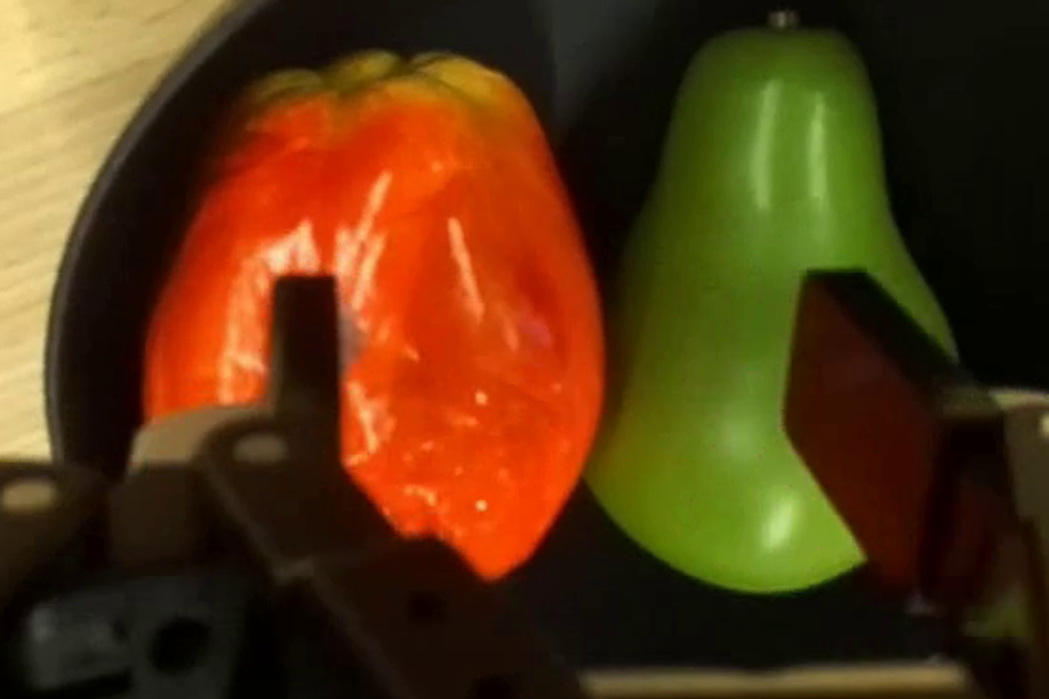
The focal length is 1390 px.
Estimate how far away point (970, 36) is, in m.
0.219
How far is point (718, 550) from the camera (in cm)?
22.9
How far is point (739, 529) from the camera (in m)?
0.226
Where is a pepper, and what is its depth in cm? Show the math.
Location: (379, 179)
Edge pixels: (206, 190), (603, 376)
Size in the image = sqrt((603 - 206)^2 + (376 - 190)^2) = 438 px
Physical size ≈ 6.7 cm
Depth = focal length * physical size / size in the image = 1390 * 6.7 / 438 = 21.3 cm
